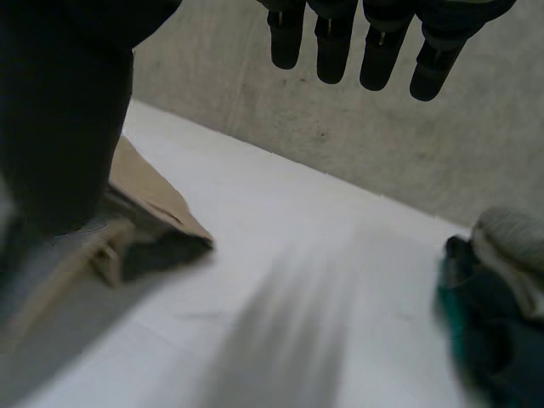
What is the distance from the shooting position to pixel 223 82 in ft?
2.433

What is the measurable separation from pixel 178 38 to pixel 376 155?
19.83 inches

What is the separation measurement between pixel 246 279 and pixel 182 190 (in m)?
0.184

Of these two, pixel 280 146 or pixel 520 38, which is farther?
pixel 280 146

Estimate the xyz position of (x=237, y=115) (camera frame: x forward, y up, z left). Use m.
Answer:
(0.757, 0.194, 0.071)

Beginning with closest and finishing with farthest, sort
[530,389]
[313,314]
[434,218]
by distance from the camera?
[530,389]
[313,314]
[434,218]

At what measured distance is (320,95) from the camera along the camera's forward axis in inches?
26.90

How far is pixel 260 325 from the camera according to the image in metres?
0.291

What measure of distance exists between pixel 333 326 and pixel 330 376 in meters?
0.056

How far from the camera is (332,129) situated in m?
0.697

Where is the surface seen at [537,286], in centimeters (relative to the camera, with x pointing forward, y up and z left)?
(27.0, -7.0, -21.9)

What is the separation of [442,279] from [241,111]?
52.0 centimetres

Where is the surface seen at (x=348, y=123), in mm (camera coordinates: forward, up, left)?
(683, 158, -163)

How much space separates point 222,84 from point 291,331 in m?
0.598

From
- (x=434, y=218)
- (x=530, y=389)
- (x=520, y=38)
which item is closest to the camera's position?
(x=530, y=389)

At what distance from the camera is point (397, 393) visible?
0.878ft

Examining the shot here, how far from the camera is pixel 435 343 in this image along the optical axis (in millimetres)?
332

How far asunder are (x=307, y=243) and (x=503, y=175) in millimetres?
443

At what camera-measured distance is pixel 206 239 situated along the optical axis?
0.375 m

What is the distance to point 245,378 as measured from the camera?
241 mm

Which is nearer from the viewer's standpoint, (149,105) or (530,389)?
(530,389)

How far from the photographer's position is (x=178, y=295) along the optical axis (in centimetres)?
29.5

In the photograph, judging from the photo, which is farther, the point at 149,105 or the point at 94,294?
the point at 149,105
